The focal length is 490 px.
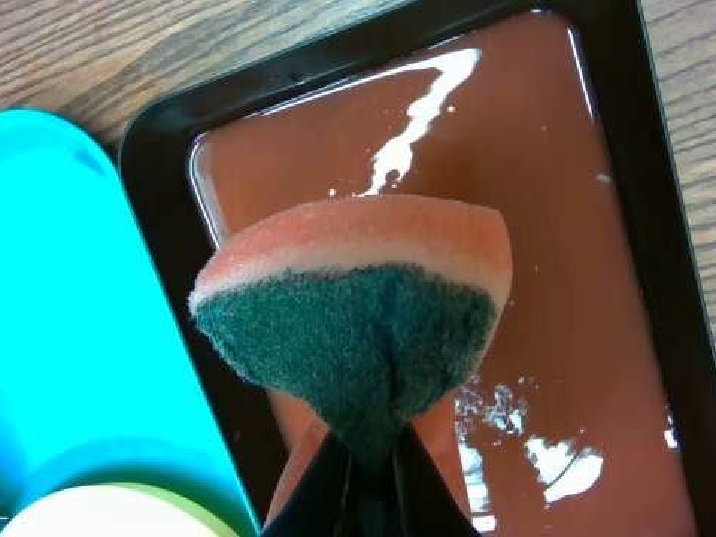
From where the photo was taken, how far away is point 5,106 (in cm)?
23.2

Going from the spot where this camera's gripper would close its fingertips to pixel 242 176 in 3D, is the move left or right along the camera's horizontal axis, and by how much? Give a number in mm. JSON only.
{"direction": "left", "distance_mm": 53}

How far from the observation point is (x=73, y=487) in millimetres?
268

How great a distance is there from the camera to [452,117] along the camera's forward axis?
0.194 meters

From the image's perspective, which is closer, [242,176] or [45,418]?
[242,176]

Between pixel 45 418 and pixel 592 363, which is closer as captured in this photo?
pixel 592 363

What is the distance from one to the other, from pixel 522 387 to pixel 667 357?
59 millimetres

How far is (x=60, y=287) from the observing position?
24.5 cm

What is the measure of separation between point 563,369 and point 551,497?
0.207 feet

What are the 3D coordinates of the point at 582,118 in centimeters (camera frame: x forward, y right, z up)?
(18.5, 8.8, 5.8)

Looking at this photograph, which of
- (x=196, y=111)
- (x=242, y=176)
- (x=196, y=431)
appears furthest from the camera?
(x=196, y=431)

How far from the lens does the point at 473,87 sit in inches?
7.48

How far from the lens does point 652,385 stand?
201mm

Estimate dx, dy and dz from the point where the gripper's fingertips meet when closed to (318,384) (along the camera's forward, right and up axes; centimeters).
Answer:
(-1.5, -0.9, 1.5)

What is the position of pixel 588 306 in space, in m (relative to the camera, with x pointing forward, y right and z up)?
(0.199, 0.097, -0.016)

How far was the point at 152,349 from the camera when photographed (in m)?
0.242

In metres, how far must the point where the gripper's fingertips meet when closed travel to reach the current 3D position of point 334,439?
0.018

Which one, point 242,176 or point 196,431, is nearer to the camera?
point 242,176

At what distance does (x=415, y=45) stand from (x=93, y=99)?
0.488ft

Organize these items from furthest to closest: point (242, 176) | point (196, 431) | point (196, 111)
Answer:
point (196, 431), point (242, 176), point (196, 111)

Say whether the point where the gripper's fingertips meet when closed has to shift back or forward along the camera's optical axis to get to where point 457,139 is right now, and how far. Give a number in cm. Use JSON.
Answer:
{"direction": "forward", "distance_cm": 10.0}

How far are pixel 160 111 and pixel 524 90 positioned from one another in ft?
0.455

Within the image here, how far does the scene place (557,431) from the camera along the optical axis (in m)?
0.213

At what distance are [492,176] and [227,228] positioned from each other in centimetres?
11.8

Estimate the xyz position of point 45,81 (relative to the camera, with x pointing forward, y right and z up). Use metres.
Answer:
(0.226, -0.145, 0.087)

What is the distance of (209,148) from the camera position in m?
0.213

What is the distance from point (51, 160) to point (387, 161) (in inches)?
6.30
